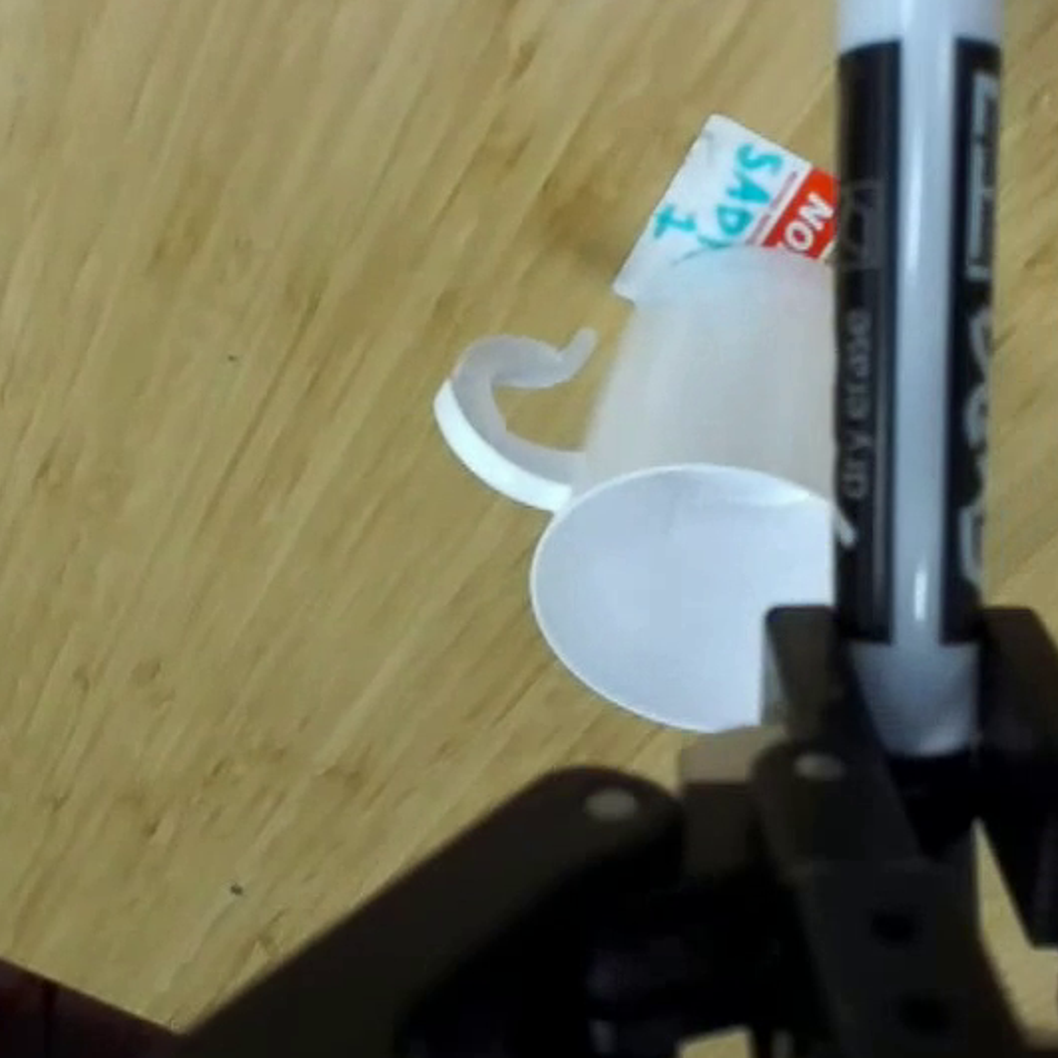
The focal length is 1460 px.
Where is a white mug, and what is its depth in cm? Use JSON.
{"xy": [690, 538], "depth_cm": 31.1}
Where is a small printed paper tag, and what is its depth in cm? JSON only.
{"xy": [752, 200], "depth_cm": 31.3}
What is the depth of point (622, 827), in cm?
11.7
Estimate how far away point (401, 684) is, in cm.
44.3
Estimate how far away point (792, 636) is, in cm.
16.0
